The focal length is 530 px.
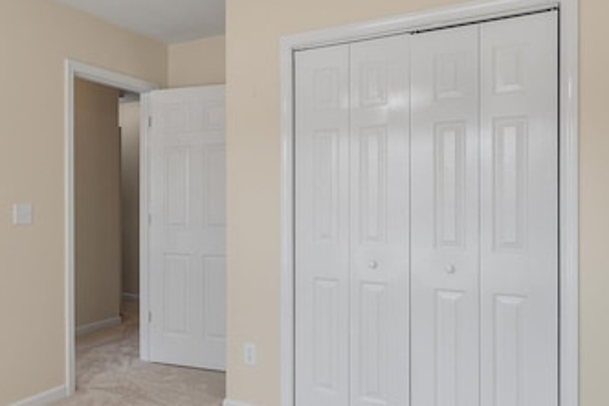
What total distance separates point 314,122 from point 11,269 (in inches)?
76.3

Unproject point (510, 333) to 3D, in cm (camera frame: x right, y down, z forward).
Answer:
(90, 58, 241)

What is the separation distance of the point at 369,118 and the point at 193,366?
2332 millimetres

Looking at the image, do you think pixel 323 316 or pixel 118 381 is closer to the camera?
pixel 323 316

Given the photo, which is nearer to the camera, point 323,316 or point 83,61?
point 323,316

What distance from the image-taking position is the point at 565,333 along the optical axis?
2266mm

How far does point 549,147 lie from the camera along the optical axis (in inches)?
92.3

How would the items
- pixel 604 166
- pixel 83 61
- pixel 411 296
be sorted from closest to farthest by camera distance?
pixel 604 166 < pixel 411 296 < pixel 83 61

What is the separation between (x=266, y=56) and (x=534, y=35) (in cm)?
135

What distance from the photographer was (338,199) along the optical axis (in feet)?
9.23

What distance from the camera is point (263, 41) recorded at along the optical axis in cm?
298

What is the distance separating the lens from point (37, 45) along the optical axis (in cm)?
309

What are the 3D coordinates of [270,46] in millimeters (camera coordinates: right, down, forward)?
(-200, -870, 2957)

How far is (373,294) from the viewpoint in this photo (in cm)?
273

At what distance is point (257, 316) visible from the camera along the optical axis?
3000 millimetres

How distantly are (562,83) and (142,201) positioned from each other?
3.01 metres

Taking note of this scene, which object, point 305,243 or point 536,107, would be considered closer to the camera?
point 536,107

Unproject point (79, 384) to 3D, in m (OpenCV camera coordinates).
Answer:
(-1.53, 1.23, 3.45)

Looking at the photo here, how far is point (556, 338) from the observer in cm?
232

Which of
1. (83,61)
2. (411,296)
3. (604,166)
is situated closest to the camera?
(604,166)

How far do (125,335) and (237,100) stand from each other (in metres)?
2.83

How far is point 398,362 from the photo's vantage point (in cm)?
266

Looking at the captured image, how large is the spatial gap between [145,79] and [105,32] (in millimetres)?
469
